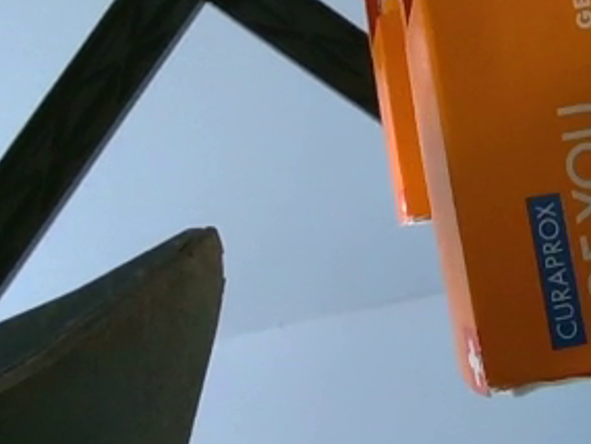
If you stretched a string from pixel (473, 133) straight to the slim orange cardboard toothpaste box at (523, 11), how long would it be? 20 mm
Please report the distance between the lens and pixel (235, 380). 916 mm
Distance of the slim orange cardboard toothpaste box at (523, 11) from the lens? 116 mm
